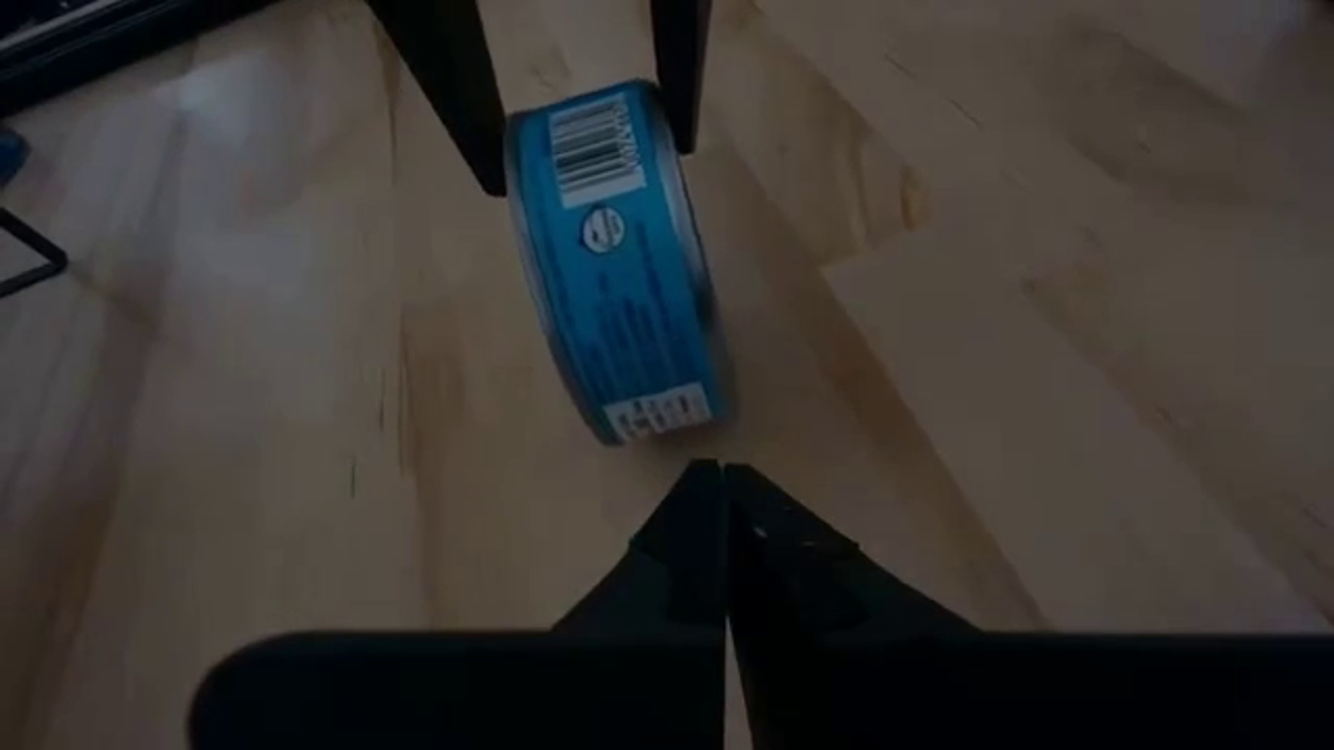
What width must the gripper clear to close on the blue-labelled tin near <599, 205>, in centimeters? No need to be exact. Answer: roughly 3 cm
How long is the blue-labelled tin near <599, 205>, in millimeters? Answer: roughly 73 mm
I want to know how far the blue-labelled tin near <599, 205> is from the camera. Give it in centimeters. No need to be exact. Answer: roughly 13 cm
